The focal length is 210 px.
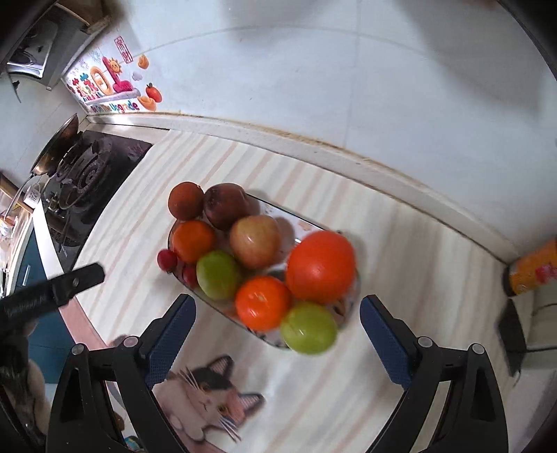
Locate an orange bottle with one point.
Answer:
[533,268]

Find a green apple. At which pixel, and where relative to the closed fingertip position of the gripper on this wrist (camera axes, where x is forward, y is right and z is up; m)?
(218, 275), offset (0.108, -0.068, -0.008)

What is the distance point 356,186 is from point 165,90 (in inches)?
17.36

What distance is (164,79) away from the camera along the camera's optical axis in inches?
12.15

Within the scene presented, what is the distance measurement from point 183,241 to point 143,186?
0.24m

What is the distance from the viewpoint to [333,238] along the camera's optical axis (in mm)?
218

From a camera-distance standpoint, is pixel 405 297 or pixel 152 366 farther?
pixel 405 297

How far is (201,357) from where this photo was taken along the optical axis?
253 mm

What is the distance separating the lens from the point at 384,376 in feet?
0.70

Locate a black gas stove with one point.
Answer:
(87, 171)

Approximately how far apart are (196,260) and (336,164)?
0.26 m

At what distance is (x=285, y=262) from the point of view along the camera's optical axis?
287 millimetres

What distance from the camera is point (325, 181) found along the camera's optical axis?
1.111 ft

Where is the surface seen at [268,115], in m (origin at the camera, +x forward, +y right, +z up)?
(0.315, -0.013, 0.200)

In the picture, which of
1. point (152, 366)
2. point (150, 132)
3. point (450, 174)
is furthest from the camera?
point (150, 132)

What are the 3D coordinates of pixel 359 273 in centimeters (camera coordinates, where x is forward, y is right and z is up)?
(27.6, 11.3, -4.9)

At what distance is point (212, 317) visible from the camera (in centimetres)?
27.4

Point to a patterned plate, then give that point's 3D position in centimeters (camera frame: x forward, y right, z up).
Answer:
[306,225], at (28.4, 4.0, 1.4)

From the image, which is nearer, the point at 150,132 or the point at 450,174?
the point at 450,174

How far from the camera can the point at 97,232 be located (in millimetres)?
361

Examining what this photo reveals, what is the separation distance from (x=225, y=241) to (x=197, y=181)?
15.4 cm
